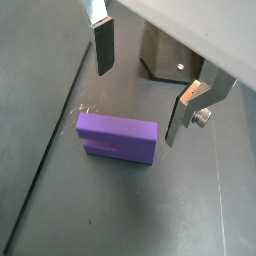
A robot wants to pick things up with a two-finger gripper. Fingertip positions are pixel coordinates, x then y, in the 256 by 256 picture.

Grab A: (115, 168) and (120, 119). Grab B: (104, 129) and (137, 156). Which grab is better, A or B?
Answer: A

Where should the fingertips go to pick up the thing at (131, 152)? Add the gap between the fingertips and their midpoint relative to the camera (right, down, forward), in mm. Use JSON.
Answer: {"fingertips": [[109, 173], [134, 117]], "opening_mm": 72, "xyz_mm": [-3, 15, 216]}

